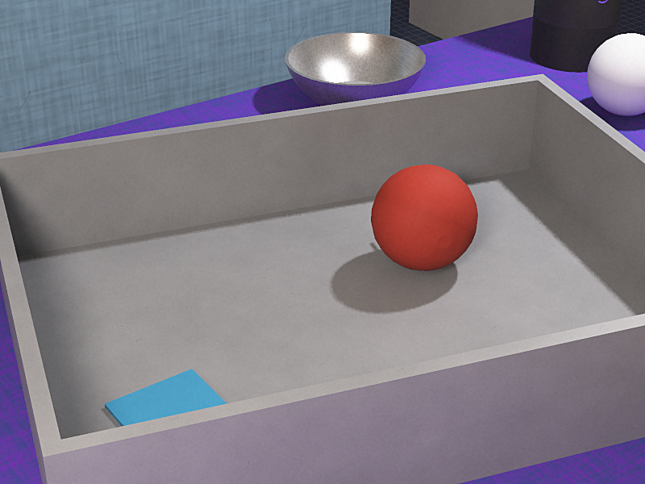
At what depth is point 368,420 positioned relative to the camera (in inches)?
21.67

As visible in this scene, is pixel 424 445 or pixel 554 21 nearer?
pixel 424 445

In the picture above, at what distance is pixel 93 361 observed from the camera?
26.59 inches

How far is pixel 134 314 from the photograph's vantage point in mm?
717

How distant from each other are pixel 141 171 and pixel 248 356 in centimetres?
16.6

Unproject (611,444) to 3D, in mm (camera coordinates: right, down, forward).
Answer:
(152, 106, 617)

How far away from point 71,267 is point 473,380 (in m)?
0.314

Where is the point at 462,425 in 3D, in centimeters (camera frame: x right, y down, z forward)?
(6.8, 8.9, 57.3)

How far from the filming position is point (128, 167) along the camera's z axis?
30.31 inches

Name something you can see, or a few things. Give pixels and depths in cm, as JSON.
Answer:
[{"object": "bowl", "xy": [354, 66], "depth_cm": 102.6}]

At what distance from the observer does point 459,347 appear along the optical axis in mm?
687

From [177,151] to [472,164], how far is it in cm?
22.2

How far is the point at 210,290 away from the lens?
73.9cm

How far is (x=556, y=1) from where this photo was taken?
102.4 centimetres

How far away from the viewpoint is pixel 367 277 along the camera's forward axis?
75.2 centimetres

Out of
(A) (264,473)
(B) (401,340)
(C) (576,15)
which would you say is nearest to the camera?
(A) (264,473)

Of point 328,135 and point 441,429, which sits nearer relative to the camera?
point 441,429

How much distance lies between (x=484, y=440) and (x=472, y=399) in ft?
0.096
